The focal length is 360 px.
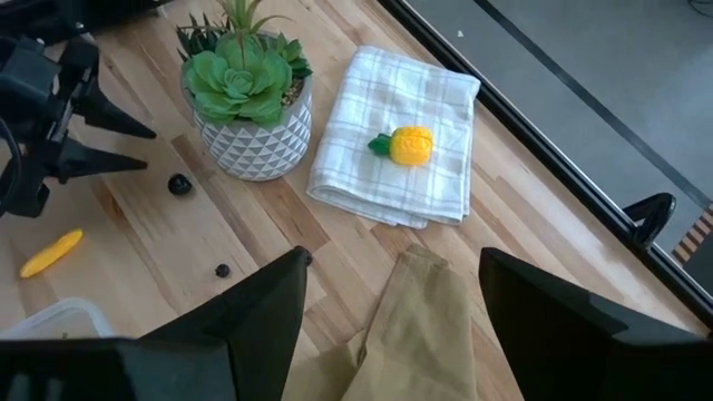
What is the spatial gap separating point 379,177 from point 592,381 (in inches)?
15.95

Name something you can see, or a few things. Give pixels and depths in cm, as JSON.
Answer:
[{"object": "folded cloth", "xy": [392, 98], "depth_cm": 51.3}]

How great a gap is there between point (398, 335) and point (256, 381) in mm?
357

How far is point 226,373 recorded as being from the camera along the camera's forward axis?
0.058 meters

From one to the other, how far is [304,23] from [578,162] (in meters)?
1.521

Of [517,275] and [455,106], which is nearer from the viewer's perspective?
[517,275]

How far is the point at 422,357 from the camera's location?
0.398m

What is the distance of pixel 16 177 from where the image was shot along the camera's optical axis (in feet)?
1.025

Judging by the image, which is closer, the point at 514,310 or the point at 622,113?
the point at 514,310

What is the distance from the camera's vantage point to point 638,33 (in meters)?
2.056

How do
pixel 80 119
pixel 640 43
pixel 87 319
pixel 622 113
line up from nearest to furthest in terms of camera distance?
pixel 87 319
pixel 80 119
pixel 622 113
pixel 640 43

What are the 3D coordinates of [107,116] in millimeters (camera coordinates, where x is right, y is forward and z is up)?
(-281, 392, 92)

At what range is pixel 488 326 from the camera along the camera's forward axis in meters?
0.430

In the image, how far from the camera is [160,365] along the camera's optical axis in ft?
0.138

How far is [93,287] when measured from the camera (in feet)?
1.265

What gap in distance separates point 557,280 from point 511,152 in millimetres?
495

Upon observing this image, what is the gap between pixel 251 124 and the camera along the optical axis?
0.343 metres

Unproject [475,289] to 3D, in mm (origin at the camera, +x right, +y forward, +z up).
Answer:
(137, 445, -109)
